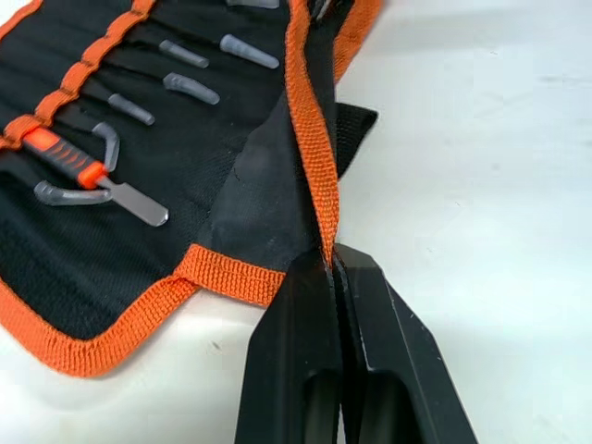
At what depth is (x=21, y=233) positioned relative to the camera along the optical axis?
0.119 m

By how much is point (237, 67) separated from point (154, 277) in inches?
3.34

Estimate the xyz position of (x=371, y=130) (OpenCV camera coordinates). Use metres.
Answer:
(0.027, -0.031, 0.128)

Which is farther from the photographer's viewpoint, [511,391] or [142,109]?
[142,109]

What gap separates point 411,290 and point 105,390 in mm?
92

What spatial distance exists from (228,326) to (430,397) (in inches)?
2.53

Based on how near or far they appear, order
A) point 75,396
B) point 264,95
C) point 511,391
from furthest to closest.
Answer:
point 264,95 > point 75,396 > point 511,391

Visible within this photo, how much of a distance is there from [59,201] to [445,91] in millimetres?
139

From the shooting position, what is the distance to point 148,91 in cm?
14.2

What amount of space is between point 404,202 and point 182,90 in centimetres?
9.2

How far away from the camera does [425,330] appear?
0.212 feet

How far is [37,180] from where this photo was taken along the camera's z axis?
0.419 feet

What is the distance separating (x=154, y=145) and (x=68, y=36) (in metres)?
0.081

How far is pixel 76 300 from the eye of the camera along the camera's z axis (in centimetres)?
10.4

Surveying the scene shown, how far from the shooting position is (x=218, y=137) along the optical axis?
12.6cm

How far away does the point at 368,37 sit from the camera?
0.485ft

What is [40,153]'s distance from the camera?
5.13 inches

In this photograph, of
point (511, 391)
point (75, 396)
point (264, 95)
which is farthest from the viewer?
point (264, 95)

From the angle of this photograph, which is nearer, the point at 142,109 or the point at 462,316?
the point at 462,316

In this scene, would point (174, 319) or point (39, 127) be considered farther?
point (39, 127)

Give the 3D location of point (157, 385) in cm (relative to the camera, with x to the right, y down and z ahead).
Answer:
(-3.9, 4.7, 10.3)

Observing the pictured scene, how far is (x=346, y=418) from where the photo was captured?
0.217 feet

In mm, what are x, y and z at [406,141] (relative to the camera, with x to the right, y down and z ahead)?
(37, -26, 122)
